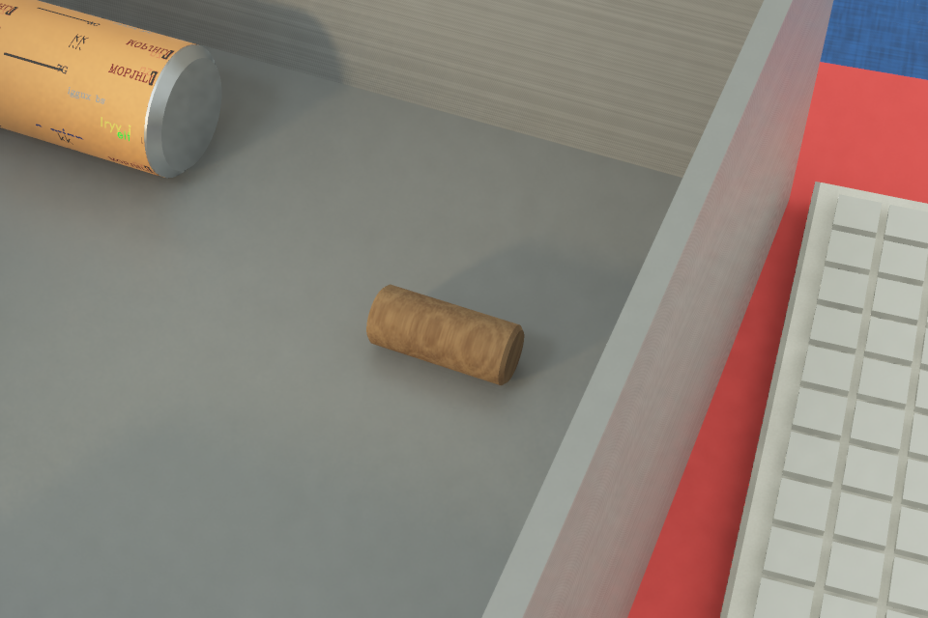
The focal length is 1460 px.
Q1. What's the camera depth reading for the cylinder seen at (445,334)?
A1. About 0.503 m.

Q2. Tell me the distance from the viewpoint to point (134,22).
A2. About 0.642 m.

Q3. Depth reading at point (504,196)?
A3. About 0.573 m.

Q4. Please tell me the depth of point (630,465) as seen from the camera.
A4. About 0.354 m.

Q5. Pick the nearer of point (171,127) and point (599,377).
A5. Point (599,377).

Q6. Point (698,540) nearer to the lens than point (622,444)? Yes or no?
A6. No.

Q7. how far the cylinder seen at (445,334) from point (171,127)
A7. About 0.140 m.

